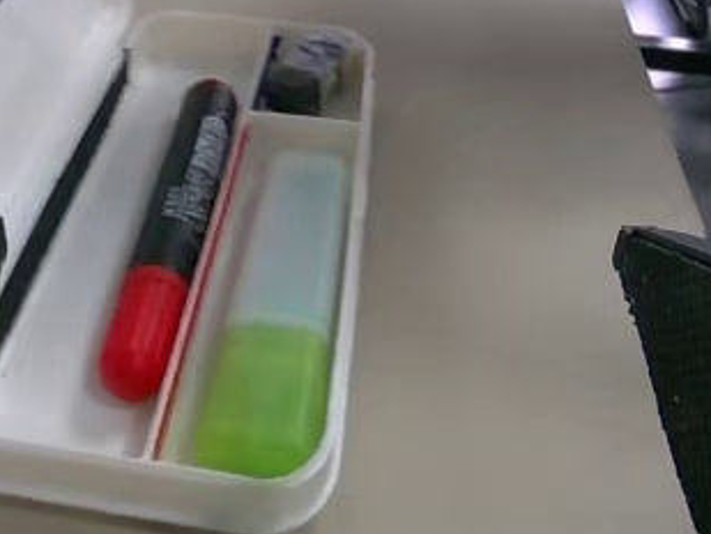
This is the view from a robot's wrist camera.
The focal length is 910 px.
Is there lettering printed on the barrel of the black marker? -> Yes, there is pale lettering on the barrel of the black marker.
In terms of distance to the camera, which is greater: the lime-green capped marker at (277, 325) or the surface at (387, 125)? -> The surface at (387, 125)
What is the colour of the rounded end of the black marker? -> Bright red
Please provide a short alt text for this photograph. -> An open white pencil case containing writing implements rests on a plain, pale surface.
